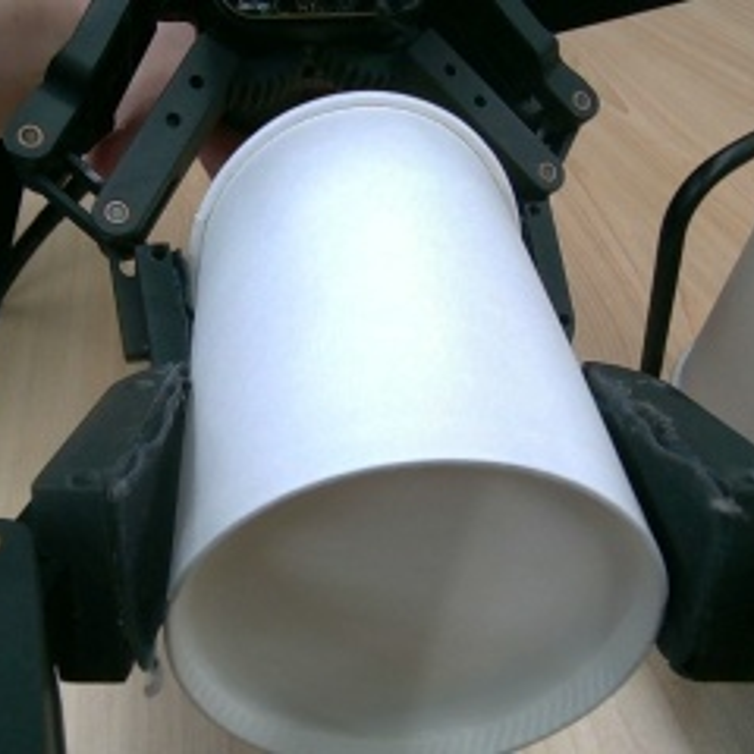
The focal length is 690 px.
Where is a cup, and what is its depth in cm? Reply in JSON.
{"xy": [419, 579], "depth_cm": 7.5}
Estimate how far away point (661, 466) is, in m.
0.074
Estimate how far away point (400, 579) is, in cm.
7.5
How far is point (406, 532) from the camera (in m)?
0.071
